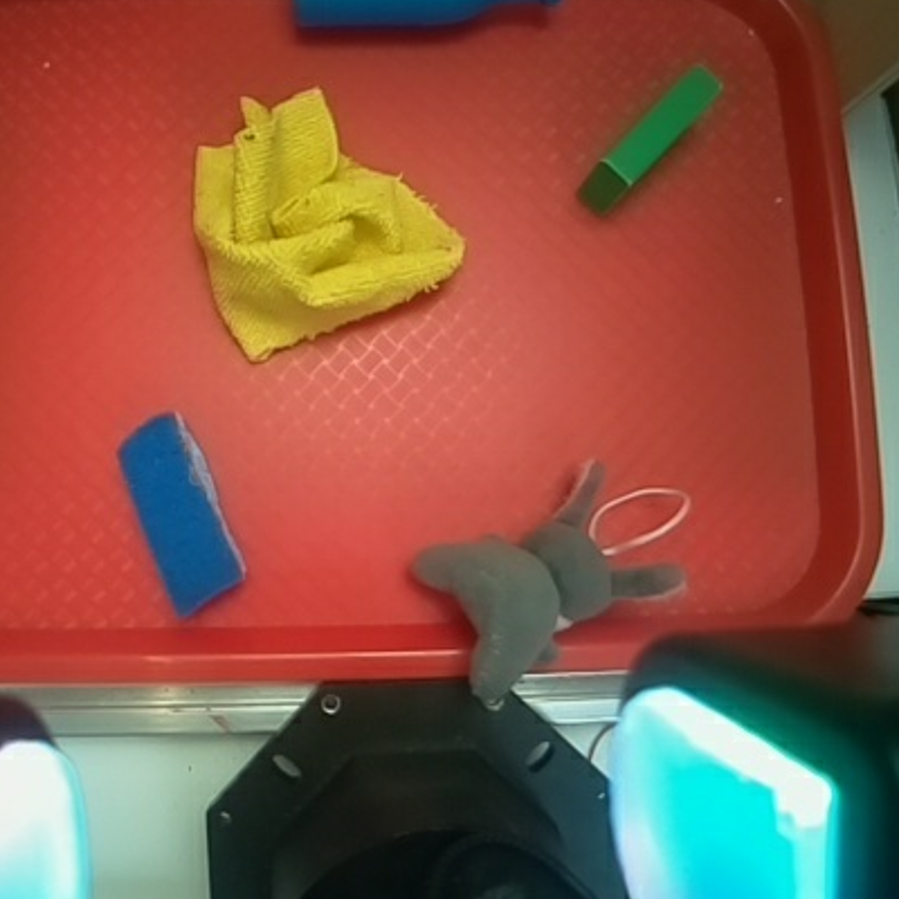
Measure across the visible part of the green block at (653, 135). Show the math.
Physical size ≈ 6.9 cm
Opposite edges: (587, 206), (711, 75)
Apparent size = √((711 − 587)² + (206 − 75)²) = 180 px
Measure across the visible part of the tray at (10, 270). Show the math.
Physical size ≈ 26.0 cm
Opposite edges: (348, 37), (354, 677)
Apparent size = √((354 − 348)² + (677 − 37)²) = 640 px
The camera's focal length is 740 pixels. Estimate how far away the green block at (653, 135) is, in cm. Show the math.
Distance from the camera = focal length × physical size / apparent size = 740 × 6.9 / 180 = 28.4 cm
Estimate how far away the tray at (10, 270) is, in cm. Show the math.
Distance from the camera = focal length × physical size / apparent size = 740 × 26.0 / 640 = 30.1 cm
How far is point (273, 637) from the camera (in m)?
0.28
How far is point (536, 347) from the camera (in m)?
0.30
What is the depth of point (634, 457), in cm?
29.5
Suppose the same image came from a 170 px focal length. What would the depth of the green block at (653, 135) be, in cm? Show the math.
Distance from the camera = focal length × physical size / apparent size = 170 × 6.9 / 180 = 6.5 cm
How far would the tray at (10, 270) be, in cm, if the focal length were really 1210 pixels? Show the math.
Distance from the camera = focal length × physical size / apparent size = 1210 × 26.0 / 640 = 49.2 cm
